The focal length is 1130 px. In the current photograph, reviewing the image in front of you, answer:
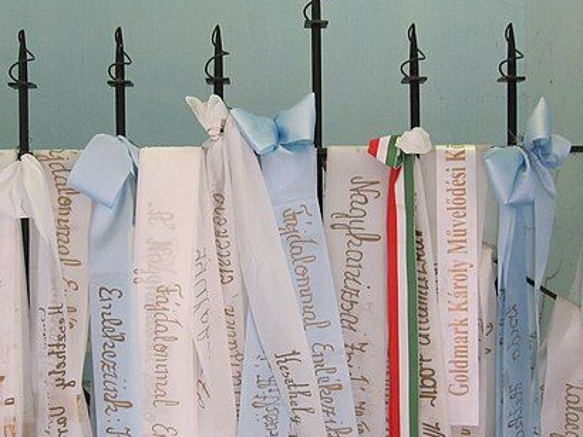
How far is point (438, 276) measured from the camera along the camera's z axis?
2265 mm

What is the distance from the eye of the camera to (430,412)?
88.2 inches

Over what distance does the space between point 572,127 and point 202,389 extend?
167cm

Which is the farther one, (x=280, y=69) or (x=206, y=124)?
(x=280, y=69)

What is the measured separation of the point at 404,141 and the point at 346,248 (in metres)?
0.24

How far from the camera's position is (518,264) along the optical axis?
7.55 ft

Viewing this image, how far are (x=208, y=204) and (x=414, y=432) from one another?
0.61 m

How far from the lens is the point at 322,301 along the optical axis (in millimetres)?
2231

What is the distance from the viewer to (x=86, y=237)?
7.45 feet

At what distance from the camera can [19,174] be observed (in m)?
2.25

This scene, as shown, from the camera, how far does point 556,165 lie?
228cm

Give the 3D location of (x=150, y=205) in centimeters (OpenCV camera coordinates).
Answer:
(-28, -2, 224)

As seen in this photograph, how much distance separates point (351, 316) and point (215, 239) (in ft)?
1.03

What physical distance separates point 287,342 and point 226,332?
14cm

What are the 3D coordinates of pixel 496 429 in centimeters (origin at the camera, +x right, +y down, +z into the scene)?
(43, 44, 234)

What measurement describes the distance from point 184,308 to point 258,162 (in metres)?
0.32

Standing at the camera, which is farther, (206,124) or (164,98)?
(164,98)

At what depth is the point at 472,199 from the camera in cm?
225

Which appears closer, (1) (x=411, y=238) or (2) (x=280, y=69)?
(1) (x=411, y=238)

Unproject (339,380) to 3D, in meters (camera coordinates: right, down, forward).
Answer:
(0.09, 0.32, 2.23)

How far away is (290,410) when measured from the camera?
220 centimetres
